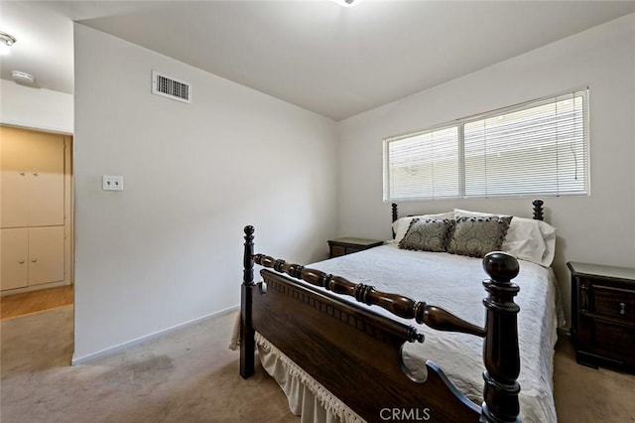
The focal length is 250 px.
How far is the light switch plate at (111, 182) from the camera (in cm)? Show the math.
Endpoints: (102, 183), (123, 183)
True size: about 16.4 cm
Size in pixels = 123 - 102 = 21 px
Distance = focal length * true size / size in pixels = 250 * 16.4 / 21 = 195.2 cm
